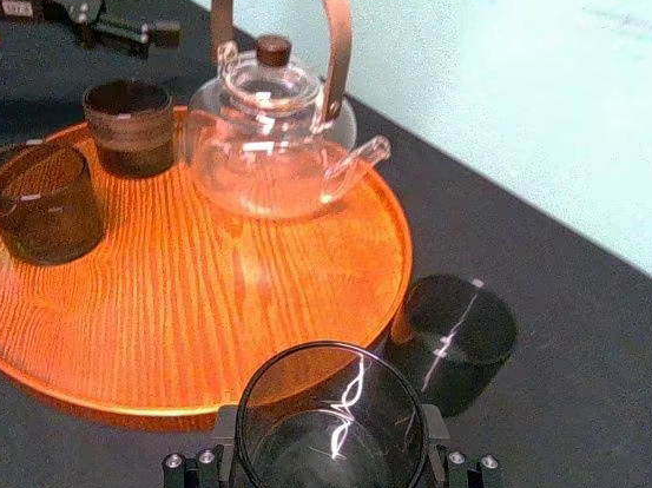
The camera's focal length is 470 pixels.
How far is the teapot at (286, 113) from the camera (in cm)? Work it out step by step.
True size ≈ 13.0 cm
Endpoints: (286, 38), (286, 218)
Apparent size = 218 − 38 = 180 px
Distance = focal length × true size / apparent size = 470 × 13.0 / 180 = 33.9 cm
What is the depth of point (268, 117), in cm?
33.4
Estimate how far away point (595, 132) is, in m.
0.386
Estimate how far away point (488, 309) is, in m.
0.279
